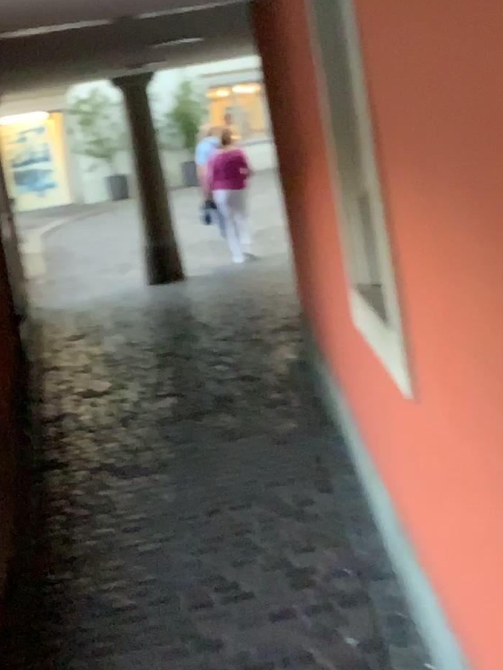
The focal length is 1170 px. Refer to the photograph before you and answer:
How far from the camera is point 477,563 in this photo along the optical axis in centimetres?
202

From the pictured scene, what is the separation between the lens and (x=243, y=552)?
12.8ft

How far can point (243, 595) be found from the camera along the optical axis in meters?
3.54

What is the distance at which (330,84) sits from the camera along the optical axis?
303cm

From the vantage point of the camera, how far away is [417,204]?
1.96 metres

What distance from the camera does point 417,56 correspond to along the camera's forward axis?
174cm

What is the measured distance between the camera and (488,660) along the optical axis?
6.98 ft

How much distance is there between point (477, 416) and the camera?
5.99ft
